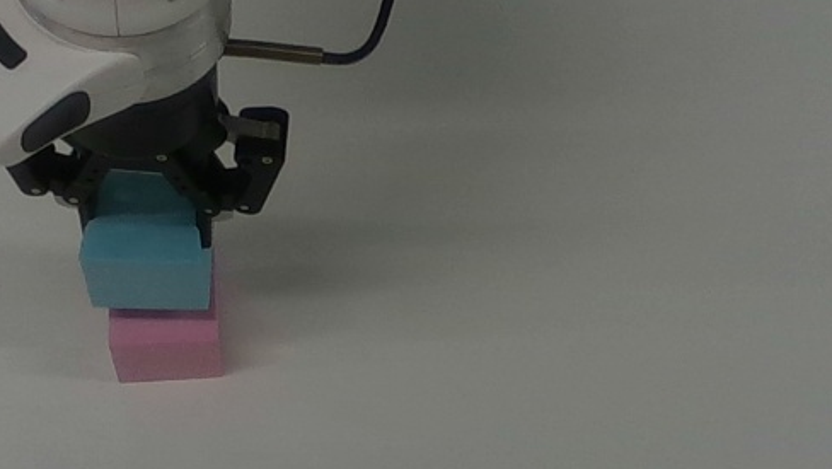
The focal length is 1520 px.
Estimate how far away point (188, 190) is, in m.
0.72
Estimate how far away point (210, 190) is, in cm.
73.7
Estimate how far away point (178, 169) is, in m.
0.70
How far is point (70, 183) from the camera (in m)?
0.73
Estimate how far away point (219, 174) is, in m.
0.75
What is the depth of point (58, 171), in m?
0.74
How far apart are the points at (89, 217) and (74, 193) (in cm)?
2.8
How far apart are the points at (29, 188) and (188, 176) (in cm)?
8.5
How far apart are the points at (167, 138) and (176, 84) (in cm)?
4.8
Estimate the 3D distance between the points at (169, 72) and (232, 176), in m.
0.15
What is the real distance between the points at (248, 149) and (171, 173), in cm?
3.8
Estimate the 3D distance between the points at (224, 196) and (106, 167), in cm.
6.9
